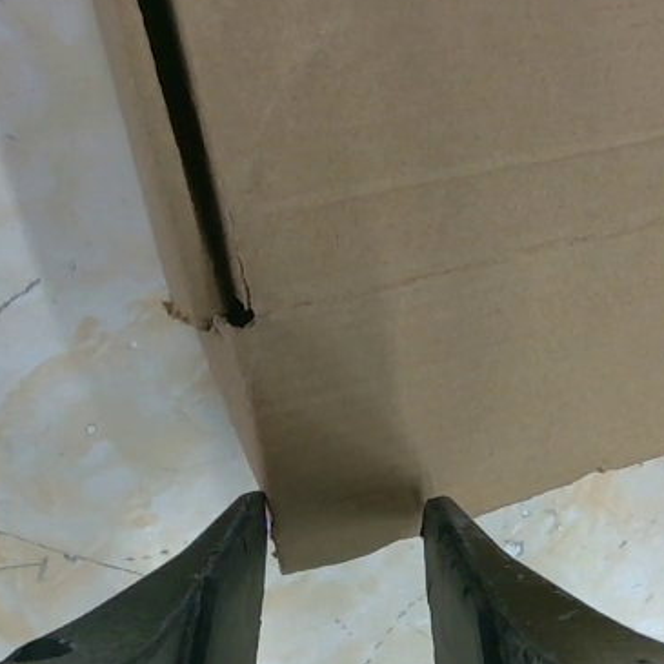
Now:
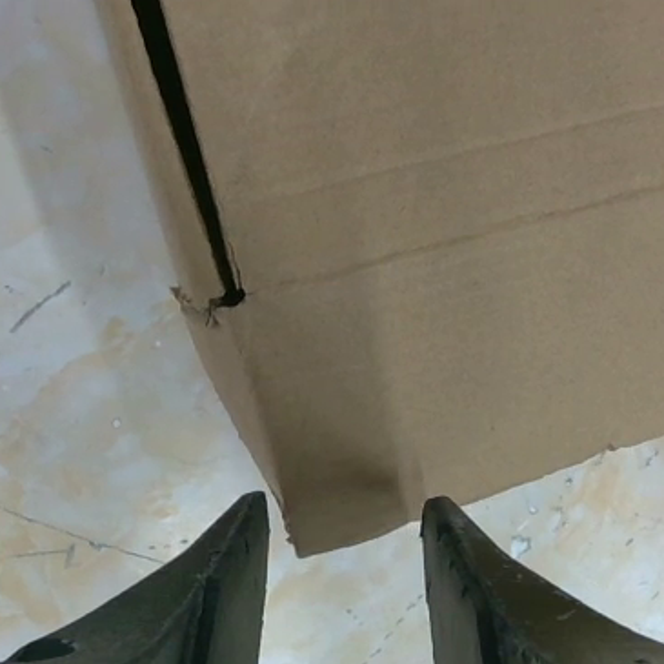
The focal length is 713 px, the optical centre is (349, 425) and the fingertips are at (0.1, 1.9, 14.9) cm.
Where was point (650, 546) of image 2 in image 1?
[644, 548]
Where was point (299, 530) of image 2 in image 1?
[287, 546]
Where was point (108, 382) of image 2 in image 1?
[81, 386]
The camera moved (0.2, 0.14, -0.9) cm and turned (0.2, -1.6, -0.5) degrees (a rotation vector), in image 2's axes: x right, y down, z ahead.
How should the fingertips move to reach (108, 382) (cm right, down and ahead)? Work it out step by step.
In image 1: (81, 386)
Lens distortion: small
Without the rotation = (81, 386) rotated by (-0.2, 1.6, 0.5) degrees = (104, 387)
Shift in y = 387 - 382 = 5 px, too small to triangulate
Estimated depth ≈ 19.4 cm
Right of the camera = (x - centre x) * depth / focal length = (108 - 349) * 19.4 / 713 = -6.6 cm
Down from the camera = (y - centre y) * depth / focal length = (382 - 425) * 19.4 / 713 = -1.2 cm
Offset = (right, down, depth) - fingertips = (-6.6, -1.2, 19.4) - (0.1, 1.9, 14.9) = (-6.7, -3.1, 4.5) cm
Between the fingers? no
